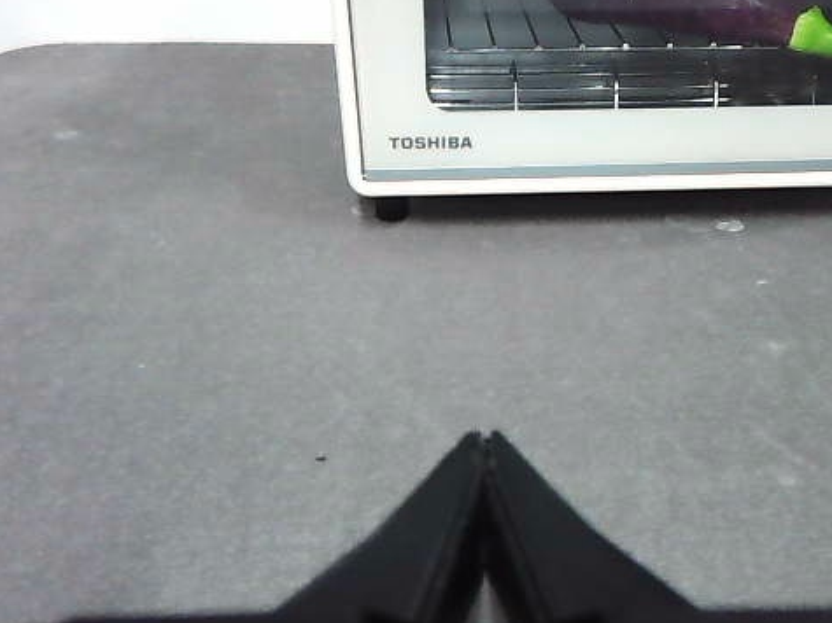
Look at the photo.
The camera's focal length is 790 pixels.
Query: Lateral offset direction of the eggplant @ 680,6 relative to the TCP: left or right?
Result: Right, that's it.
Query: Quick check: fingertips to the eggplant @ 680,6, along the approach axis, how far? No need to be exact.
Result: 29 centimetres more.
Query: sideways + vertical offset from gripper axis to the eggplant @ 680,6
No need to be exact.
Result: Move 9 centimetres to the right and 7 centimetres up.
